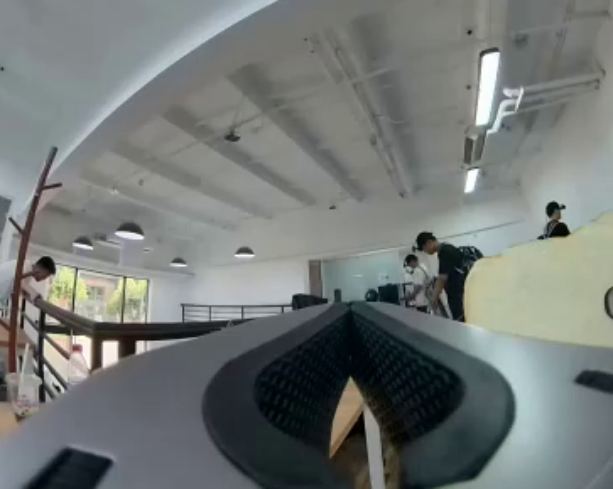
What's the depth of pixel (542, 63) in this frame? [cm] About 173.7 cm.
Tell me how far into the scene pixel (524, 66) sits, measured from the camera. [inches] About 73.2 in.
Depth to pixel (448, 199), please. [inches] About 212.5 in.
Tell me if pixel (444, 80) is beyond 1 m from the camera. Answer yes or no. Yes.
